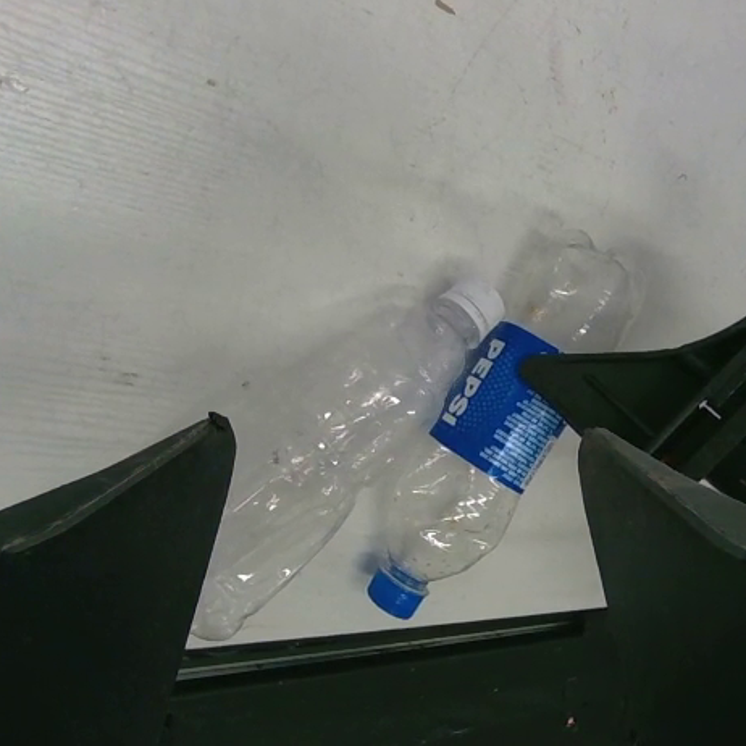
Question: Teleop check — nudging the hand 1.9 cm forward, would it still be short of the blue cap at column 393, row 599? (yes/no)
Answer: Yes

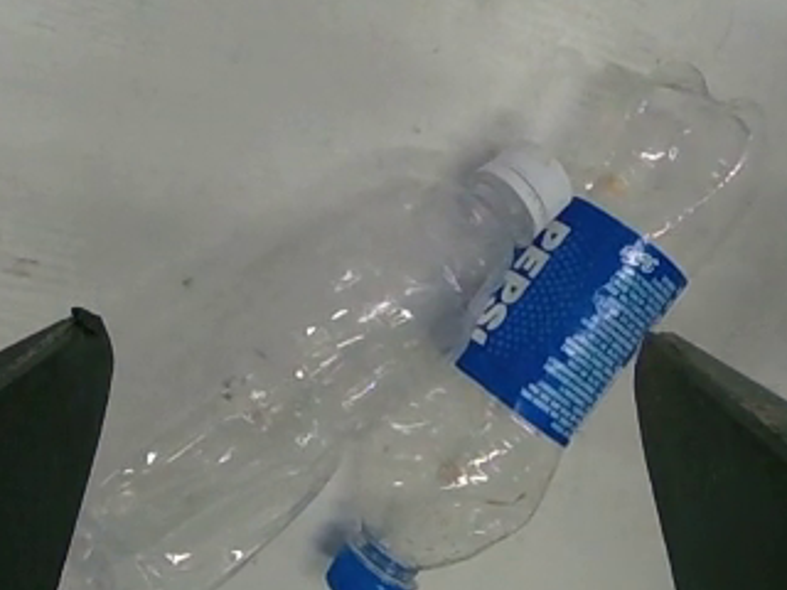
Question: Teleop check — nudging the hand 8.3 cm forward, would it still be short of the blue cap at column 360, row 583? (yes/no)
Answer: No

